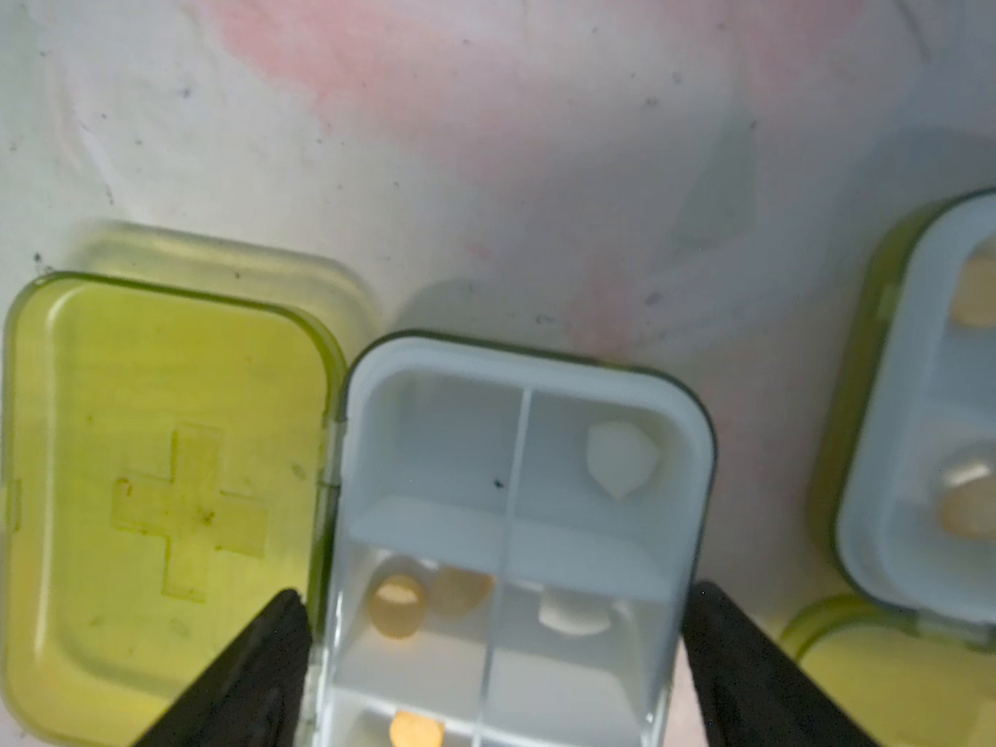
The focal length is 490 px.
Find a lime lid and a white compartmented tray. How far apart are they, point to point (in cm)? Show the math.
Lime lid: pixel (165, 494), depth ~ 11.3 cm
White compartmented tray: pixel (470, 488), depth ~ 10.6 cm
Offset in the image plane ~ 7.1 cm
Depth offset = 11.3 - 10.6 = 0.7 cm
Straight-line distance = sqrt(offset in the image plane**2 + depth offset**2) = sqrt(7.1**2 + 0.7**2) = 7.1 cm
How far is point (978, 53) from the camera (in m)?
0.090
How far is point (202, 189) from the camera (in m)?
0.107
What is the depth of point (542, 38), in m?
0.097
